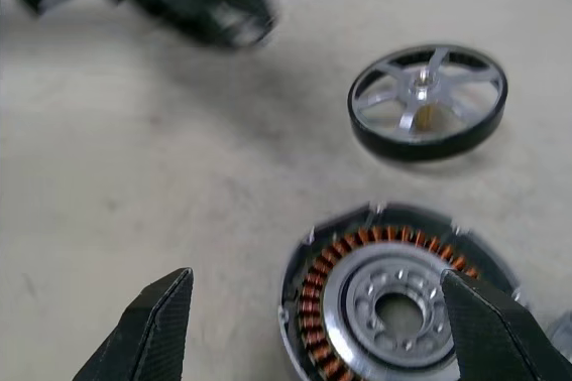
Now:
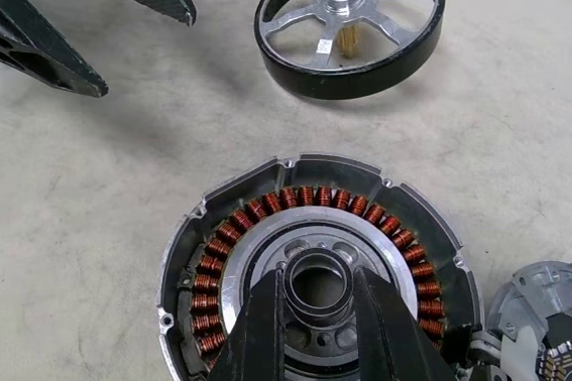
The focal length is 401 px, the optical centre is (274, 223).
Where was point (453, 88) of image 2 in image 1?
[512, 160]
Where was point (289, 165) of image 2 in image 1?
[377, 211]
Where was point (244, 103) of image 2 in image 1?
[335, 160]
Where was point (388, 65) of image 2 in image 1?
[458, 139]
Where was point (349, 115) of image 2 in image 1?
[423, 176]
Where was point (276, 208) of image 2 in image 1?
[366, 242]
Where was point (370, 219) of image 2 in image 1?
[442, 257]
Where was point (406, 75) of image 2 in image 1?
[471, 148]
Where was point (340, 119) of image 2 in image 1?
[414, 179]
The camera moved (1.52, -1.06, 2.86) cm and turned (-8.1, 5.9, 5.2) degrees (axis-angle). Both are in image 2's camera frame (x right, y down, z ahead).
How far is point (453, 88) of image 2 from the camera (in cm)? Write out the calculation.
Same point in image 1: (512, 160)
Lens distortion: small
With the camera's turn undone = (512, 160) rotated by (8.1, -5.9, -5.2) degrees = (457, 86)
Parallax in x = 457 - 453 = 4 px, too small to triangulate
Depth by eye ≈ 14.6 cm
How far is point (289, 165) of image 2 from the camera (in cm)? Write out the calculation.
Same point in image 1: (377, 211)
Lens distortion: small
With the camera's turn undone = (377, 211) rotated by (8.1, -5.9, -5.2) degrees = (331, 147)
Parallax in x = 331 - 289 = 42 px
Pixels from centre = 331 - 274 = 57 px
Depth = (focal length × move right - pixels from centre × move ahead) / parallax = (401 × 1.52 - 57 × 2.86) / 42 = (609.52 - 163.02) / 42 = 446.5 / 42 = 10.6 cm
